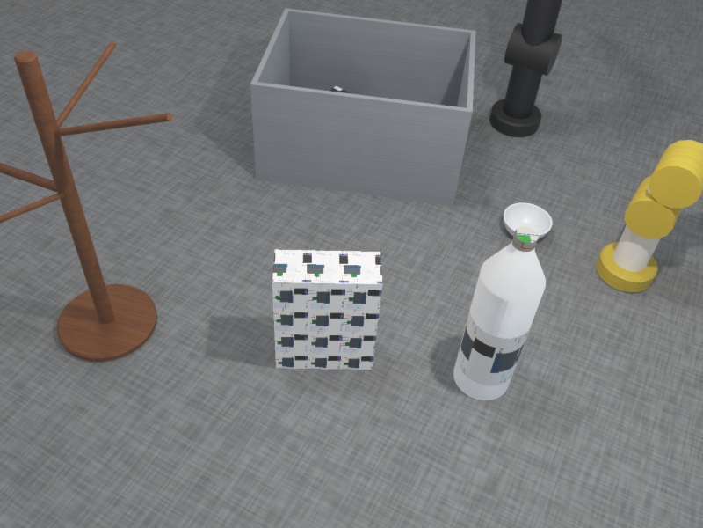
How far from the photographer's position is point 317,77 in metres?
1.57

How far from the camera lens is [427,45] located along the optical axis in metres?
1.47

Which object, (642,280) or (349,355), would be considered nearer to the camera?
(349,355)

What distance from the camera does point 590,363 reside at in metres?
1.14

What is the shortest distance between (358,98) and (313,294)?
43.9cm

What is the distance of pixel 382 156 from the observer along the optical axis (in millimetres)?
1335

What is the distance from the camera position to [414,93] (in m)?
1.56

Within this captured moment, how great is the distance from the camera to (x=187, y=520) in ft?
3.05

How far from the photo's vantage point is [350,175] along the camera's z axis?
1379mm

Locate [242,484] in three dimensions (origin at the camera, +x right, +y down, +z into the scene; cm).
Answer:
(-15.1, 30.3, 96.8)

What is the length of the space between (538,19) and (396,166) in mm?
410

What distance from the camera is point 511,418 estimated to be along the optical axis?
3.488ft

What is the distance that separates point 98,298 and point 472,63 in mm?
808

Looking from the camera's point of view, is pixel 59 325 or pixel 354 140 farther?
pixel 354 140

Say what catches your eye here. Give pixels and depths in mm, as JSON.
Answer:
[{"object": "bottle", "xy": [500, 318], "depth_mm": 945}, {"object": "bowl", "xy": [527, 218], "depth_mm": 1368}, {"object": "box", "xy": [326, 308], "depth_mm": 1002}]

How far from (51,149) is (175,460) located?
1.483 feet

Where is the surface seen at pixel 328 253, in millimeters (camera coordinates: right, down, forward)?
(-33, -16, 1003)

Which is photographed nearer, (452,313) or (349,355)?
(349,355)
